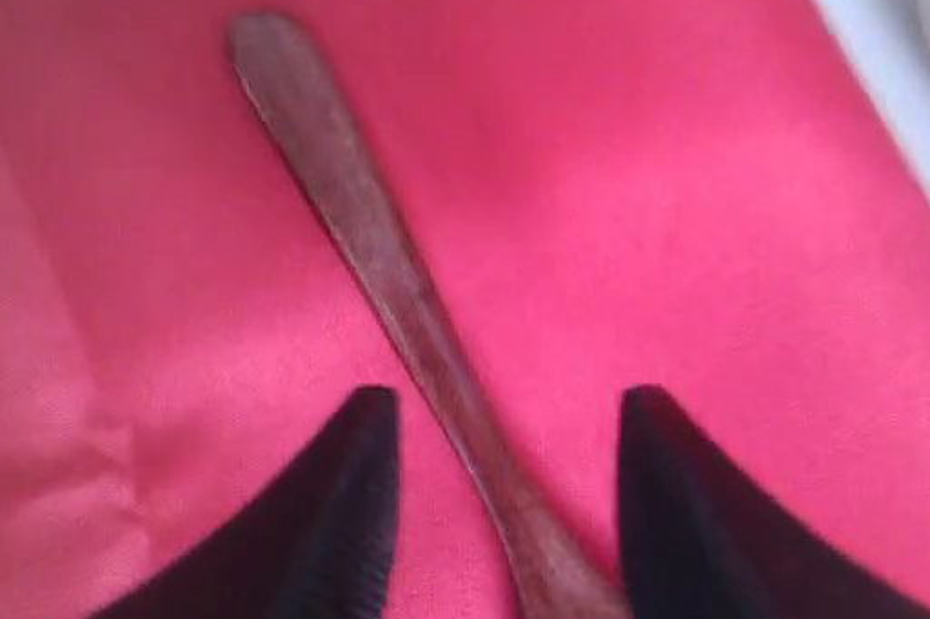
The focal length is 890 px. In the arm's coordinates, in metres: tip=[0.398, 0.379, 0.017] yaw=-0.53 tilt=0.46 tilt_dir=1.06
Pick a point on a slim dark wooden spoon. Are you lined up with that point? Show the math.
Slim dark wooden spoon: pixel (382, 275)
Going straight down, the gripper lands at: (500, 412)
Error right in the picture ≈ -0.020 m
Error up in the picture ≈ 0.023 m
Picture right, in the arm's axes = (cos(yaw), sin(yaw)) = (cos(-0.53), sin(-0.53)) = (0.863, -0.506)
Picture up, in the arm's axes = (-sin(yaw), cos(yaw)) = (0.506, 0.863)
Move = error right × picture right + error up × picture up = -0.020 × (0.863, -0.506) + 0.023 × (0.506, 0.863) = (-0.006, 0.030) m
New position = tip + move = (0.398, 0.379) + (-0.006, 0.030) = (0.392, 0.409) m
Length of the move = √((-0.006)² + 0.030²) = 0.031 m
Lined up (within 0.02 m)? 0.031 ≥ 0.02, so no
